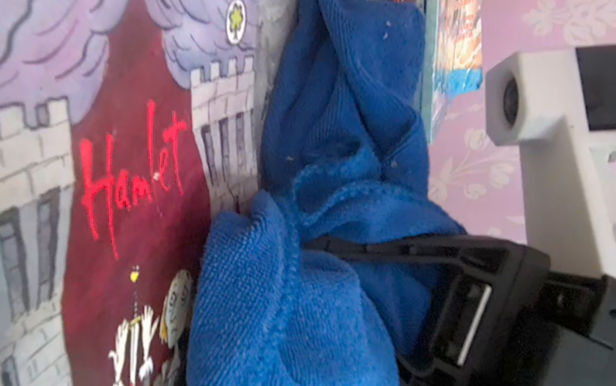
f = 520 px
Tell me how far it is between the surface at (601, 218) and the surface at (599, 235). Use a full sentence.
A string stretched from the surface at (601, 218) to the surface at (599, 235) would measure 0.6 cm.
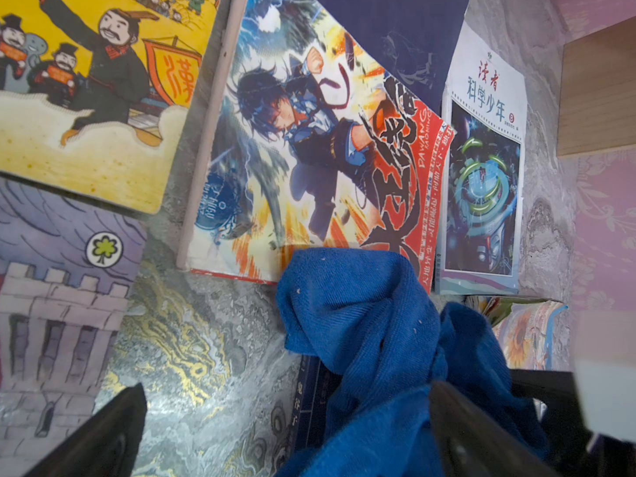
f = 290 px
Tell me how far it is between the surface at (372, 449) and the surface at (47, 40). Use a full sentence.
A string stretched from the surface at (372, 449) to the surface at (47, 40) would measure 22.6 cm.
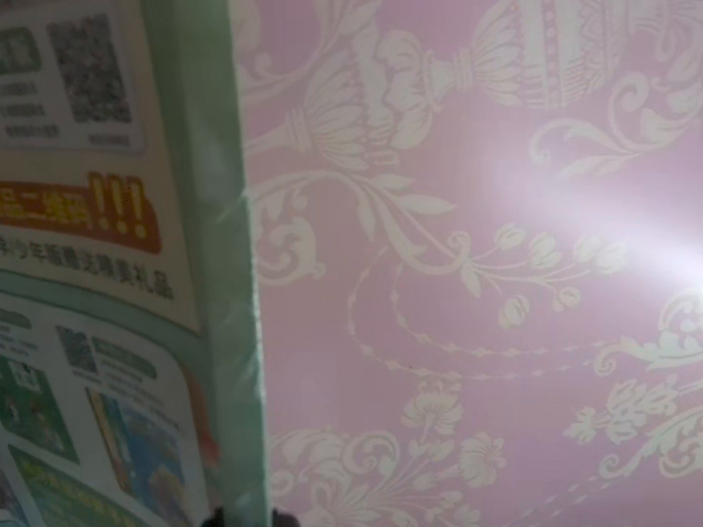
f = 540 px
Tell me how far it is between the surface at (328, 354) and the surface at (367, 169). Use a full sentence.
A string stretched from the surface at (328, 354) to the surface at (367, 169) would measure 12.4 cm.
